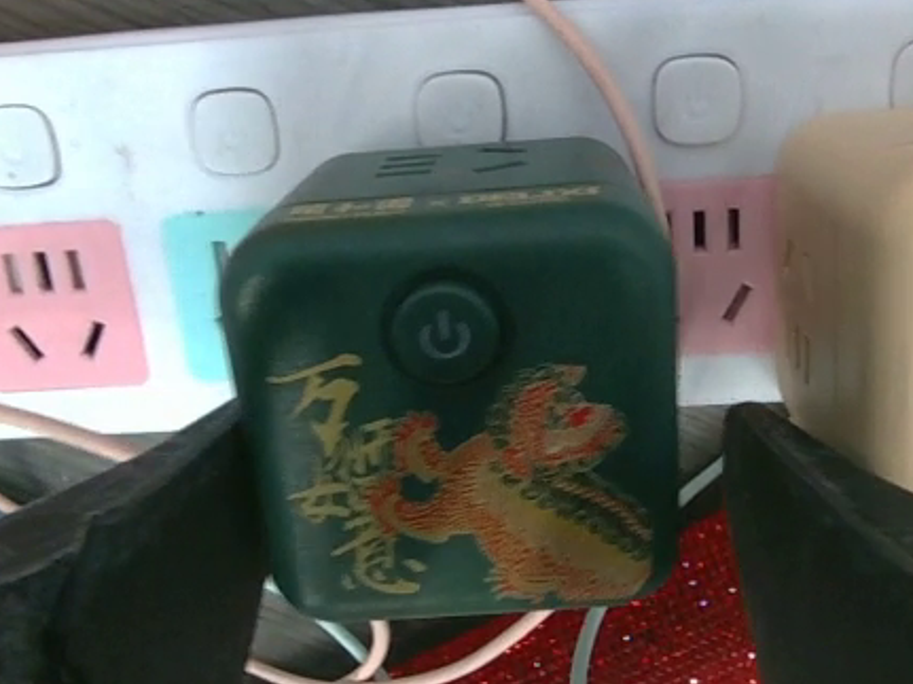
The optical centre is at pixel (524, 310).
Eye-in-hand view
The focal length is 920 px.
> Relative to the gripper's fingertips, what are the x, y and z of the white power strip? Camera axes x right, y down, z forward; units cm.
[-7.4, -5.0, 1.9]
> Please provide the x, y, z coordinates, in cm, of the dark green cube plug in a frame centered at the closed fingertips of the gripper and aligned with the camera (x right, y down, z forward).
[-0.6, -1.9, -4.0]
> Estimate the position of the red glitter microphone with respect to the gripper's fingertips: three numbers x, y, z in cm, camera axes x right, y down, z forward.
[3.5, 6.1, 4.4]
